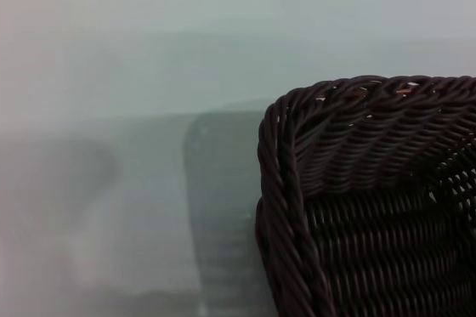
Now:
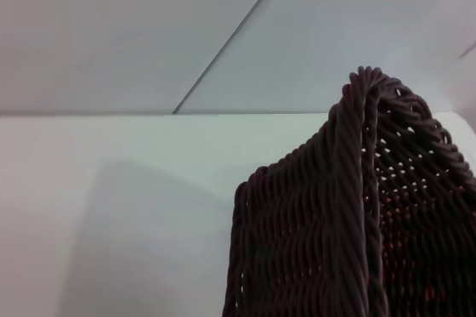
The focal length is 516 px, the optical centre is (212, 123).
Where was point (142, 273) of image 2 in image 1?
hidden
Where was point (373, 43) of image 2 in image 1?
out of view
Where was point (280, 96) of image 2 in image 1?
out of view
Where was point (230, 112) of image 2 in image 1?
out of view
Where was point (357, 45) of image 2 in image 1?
out of view
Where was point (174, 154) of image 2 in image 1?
[319, 18]
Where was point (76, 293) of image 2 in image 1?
[199, 153]
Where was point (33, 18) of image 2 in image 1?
out of view
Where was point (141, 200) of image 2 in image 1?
[276, 65]
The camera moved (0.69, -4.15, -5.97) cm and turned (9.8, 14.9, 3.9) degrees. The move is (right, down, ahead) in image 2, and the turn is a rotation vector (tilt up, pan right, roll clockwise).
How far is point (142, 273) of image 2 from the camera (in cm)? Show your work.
In image 1: hidden, so can't triangulate
Depth by eye ≈ 39.4 cm
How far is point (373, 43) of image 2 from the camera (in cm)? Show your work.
In image 1: out of view, so can't triangulate
Depth by eye ≈ 54.8 cm
